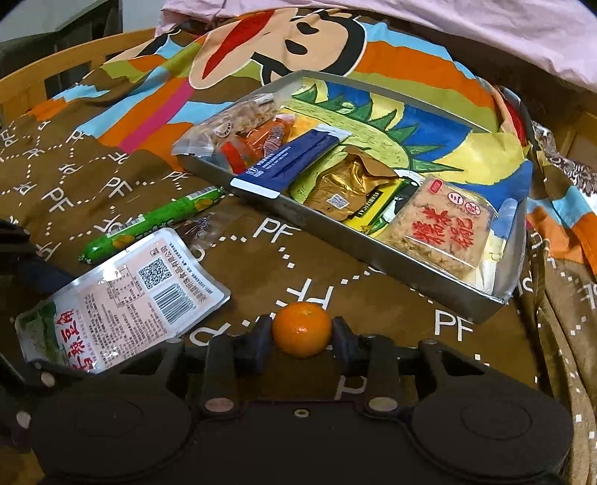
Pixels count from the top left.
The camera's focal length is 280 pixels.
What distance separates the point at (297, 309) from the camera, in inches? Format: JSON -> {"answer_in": 5.3}
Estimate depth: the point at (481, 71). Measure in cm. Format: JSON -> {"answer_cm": 41.4}
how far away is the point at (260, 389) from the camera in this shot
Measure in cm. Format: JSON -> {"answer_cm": 12.8}
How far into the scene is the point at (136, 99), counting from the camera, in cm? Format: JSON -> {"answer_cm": 33.8}
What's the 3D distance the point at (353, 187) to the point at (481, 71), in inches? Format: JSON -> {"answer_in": 20.8}
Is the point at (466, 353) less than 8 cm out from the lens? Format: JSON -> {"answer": false}
